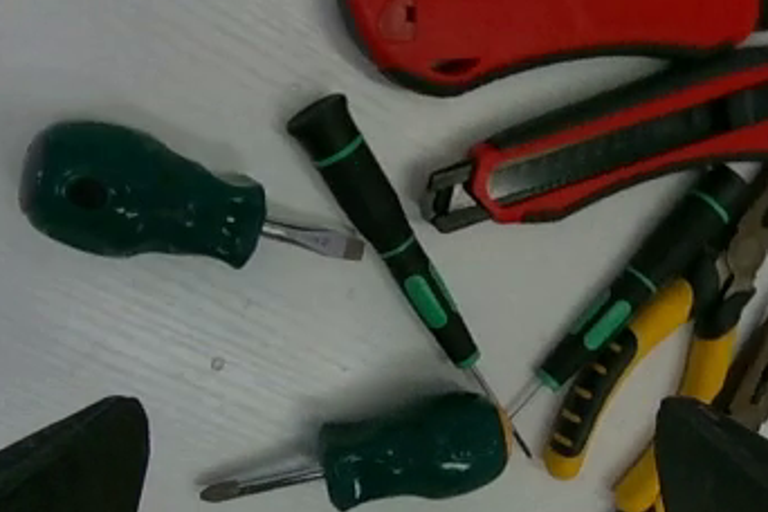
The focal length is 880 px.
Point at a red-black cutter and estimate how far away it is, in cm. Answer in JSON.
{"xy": [753, 102], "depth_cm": 29.2}
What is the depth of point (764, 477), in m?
0.10
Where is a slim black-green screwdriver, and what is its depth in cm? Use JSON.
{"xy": [324, 126], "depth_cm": 24.2}
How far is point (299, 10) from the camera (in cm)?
24.4
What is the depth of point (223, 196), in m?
0.23
